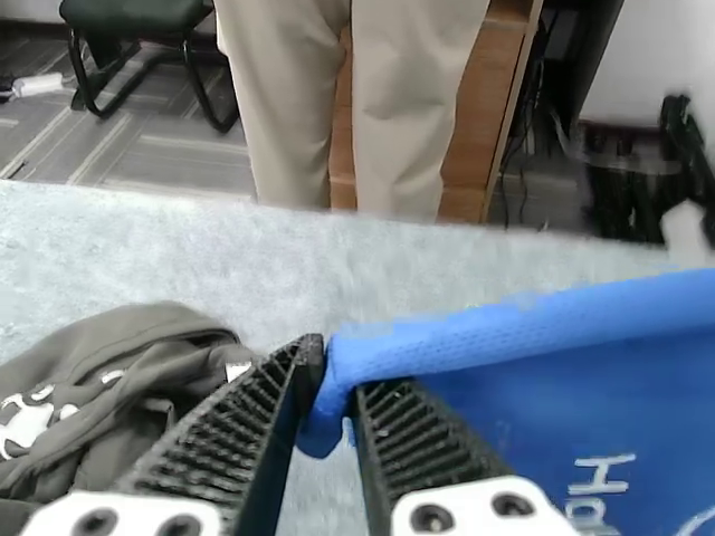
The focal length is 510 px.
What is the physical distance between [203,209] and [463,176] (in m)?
0.699

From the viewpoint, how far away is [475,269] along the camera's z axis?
35.7 cm

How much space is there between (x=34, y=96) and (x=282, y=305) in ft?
6.147

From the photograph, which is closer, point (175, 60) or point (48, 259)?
point (48, 259)

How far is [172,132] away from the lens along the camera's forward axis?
1573 millimetres

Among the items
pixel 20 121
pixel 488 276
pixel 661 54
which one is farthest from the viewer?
pixel 20 121

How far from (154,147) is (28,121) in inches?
20.45

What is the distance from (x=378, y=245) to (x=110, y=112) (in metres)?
1.599

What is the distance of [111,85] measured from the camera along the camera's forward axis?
177.9cm

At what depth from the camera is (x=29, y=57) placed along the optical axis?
1950mm

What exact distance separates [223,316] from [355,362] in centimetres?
25.4

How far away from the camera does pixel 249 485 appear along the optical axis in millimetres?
81

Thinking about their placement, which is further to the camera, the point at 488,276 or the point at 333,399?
the point at 488,276

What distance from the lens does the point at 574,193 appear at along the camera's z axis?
1.263 metres

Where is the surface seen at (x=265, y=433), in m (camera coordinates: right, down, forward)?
(-0.015, 0.032, 0.095)

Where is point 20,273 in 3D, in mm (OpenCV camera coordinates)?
(-249, 8, 392)

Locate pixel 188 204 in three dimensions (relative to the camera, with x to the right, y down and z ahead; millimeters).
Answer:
(-135, -50, 439)

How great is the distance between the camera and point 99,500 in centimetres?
7.3

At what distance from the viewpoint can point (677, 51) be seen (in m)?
1.079

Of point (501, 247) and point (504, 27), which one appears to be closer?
point (501, 247)

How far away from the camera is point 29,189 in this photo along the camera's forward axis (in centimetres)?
45.7

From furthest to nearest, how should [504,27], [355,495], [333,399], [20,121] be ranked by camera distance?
[20,121] → [504,27] → [355,495] → [333,399]

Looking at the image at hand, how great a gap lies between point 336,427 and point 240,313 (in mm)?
242
